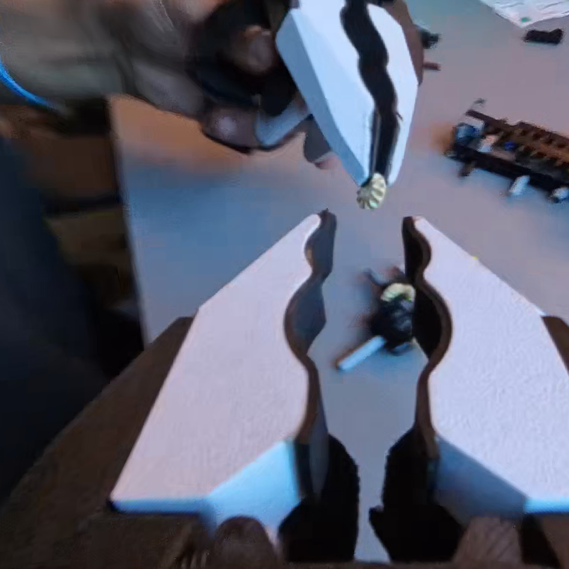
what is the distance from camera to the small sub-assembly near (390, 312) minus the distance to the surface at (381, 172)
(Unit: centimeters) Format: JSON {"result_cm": 6.3}
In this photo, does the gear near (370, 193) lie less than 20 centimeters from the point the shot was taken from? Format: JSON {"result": true}
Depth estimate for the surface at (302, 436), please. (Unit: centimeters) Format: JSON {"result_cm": 7.3}
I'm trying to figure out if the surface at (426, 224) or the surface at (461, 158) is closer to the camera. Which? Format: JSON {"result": "surface at (426, 224)"}
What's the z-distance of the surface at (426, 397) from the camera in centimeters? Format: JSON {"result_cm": 7.5}
